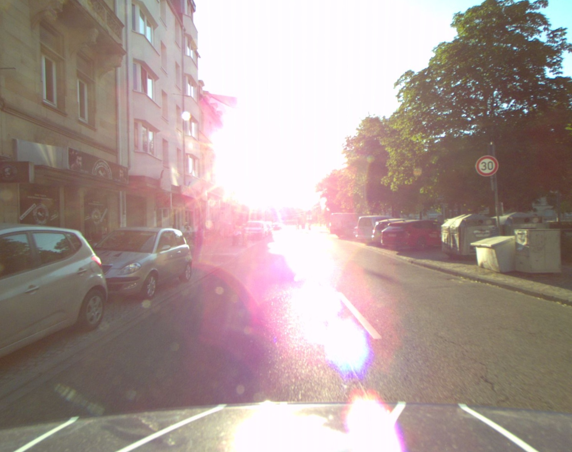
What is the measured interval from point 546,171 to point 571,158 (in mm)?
994

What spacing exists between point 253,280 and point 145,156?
9.41 metres

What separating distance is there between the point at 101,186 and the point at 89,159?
113cm

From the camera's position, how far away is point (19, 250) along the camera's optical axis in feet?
13.4

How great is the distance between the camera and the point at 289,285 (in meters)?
9.37

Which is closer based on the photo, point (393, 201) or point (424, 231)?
point (424, 231)

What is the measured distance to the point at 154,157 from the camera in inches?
703

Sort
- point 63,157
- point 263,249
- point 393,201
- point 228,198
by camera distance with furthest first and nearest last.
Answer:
point 228,198 → point 393,201 → point 263,249 → point 63,157

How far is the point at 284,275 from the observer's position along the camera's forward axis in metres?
10.9

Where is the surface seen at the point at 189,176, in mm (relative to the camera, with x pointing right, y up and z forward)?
(-6626, 3368, 23847)

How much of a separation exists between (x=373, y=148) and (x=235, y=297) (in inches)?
952

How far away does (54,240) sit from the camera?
4723mm

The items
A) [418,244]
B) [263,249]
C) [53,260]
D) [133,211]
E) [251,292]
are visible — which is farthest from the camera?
[263,249]

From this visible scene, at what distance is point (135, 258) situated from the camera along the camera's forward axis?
7.54 m

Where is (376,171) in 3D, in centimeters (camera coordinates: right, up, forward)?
(772, 467, 2992)

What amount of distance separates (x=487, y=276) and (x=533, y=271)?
5.13 ft

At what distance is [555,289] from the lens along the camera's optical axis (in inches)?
292

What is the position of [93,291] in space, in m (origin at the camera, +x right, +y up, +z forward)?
(-2.90, -0.99, 5.24)

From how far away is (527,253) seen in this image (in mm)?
8108

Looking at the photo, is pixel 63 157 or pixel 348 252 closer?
pixel 63 157

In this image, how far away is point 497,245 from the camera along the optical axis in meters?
9.27

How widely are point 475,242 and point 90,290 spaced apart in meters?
11.4

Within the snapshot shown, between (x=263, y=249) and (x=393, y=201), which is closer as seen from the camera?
(x=263, y=249)
